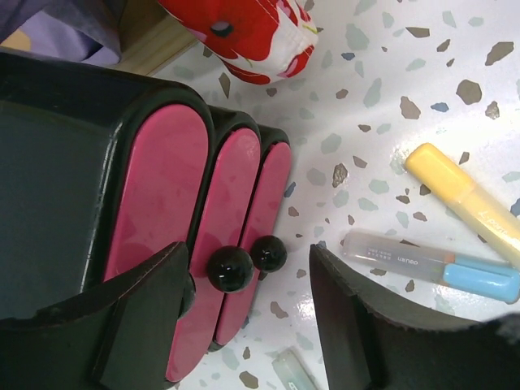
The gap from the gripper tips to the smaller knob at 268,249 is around 4.1 inches.
